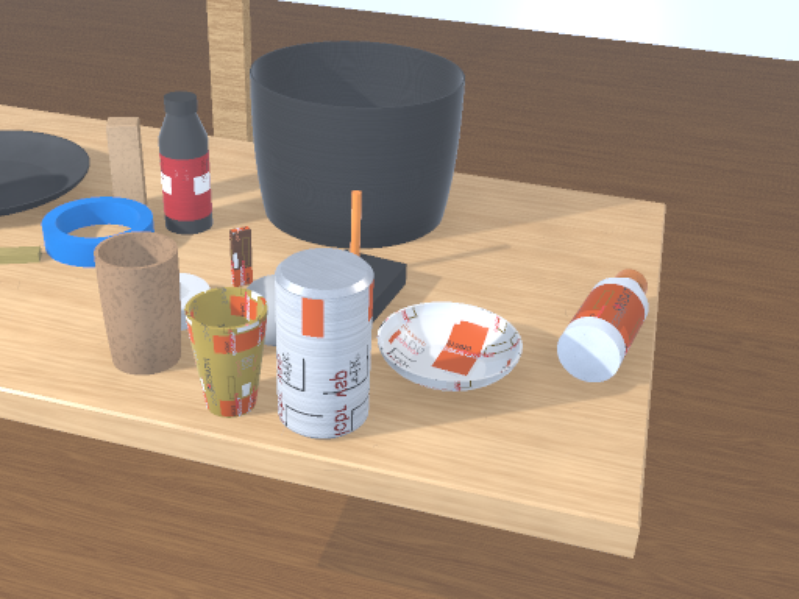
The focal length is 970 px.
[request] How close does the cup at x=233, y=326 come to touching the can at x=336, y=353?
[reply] Approx. 0.8 centimetres
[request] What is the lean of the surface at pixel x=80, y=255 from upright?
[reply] Approx. 0 deg
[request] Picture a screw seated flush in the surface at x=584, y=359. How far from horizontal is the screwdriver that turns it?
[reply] Approx. 0 deg
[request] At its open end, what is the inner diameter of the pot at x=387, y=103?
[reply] Approx. 20.4 centimetres
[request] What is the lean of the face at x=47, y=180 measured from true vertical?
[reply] Approx. 88 deg
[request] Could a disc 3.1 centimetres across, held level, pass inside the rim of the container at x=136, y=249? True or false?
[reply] True
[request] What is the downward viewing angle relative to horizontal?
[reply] Approx. 31 deg
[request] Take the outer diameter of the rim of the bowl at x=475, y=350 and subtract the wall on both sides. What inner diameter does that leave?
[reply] Approx. 10.8 centimetres
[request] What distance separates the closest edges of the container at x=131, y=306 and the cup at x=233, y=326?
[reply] Approx. 3.5 centimetres
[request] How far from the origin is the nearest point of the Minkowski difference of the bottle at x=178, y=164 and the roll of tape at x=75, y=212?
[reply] Approx. 1.5 centimetres
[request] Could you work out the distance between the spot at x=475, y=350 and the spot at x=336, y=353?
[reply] Approx. 17.1 centimetres
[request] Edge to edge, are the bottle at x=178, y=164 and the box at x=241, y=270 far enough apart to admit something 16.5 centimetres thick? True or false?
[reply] False
